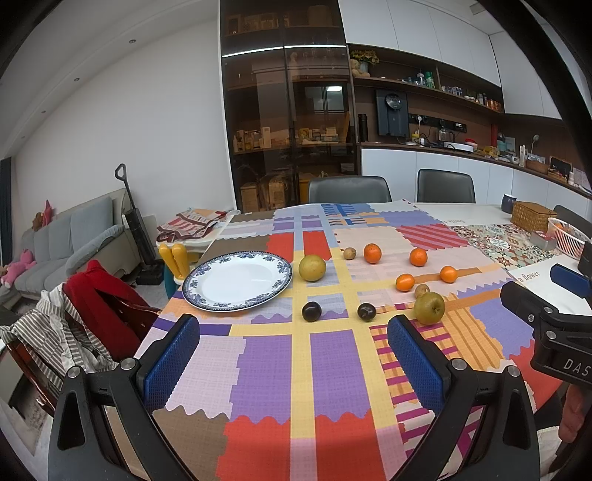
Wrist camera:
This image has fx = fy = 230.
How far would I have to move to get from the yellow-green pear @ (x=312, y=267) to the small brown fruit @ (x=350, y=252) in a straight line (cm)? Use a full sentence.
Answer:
The distance separating the yellow-green pear @ (x=312, y=267) and the small brown fruit @ (x=350, y=252) is roughly 11.4 centimetres.
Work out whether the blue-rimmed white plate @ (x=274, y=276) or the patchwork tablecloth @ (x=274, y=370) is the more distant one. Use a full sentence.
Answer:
Of the blue-rimmed white plate @ (x=274, y=276) and the patchwork tablecloth @ (x=274, y=370), the one farther from the camera is the blue-rimmed white plate.
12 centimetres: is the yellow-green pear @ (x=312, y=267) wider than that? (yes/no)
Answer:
no
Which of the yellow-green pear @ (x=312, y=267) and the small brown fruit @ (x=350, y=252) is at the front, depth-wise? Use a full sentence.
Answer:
In the depth comparison of the yellow-green pear @ (x=312, y=267) and the small brown fruit @ (x=350, y=252), the closer one is the yellow-green pear.
